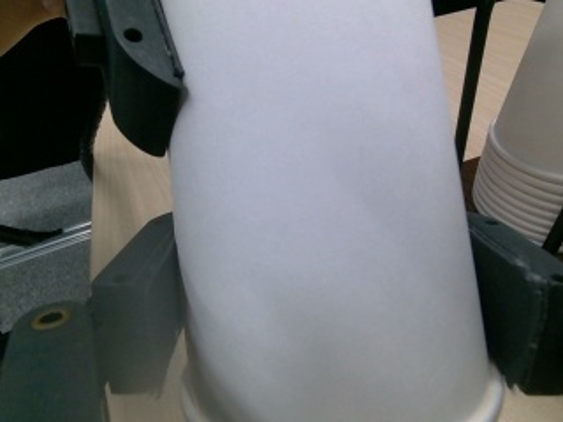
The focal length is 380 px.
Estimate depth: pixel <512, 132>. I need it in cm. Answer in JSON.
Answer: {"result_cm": 17.8}
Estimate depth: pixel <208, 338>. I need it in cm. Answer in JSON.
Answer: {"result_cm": 7.0}
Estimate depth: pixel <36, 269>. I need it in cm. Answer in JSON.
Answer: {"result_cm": 114.0}
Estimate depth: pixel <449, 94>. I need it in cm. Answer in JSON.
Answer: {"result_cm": 34.9}
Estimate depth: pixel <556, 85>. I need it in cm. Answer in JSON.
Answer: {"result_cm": 15.4}
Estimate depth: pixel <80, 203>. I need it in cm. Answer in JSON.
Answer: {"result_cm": 138.4}
